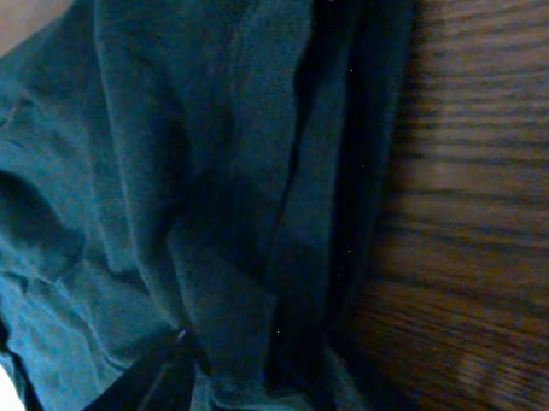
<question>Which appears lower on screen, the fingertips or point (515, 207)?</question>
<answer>the fingertips</answer>
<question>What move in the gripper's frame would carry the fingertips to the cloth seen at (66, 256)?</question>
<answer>left 9.0 cm / down 2.8 cm / forward 8.8 cm</answer>
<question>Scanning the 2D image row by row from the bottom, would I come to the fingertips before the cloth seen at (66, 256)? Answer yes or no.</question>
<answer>yes</answer>
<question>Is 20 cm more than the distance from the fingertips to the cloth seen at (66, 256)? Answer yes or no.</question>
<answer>yes</answer>
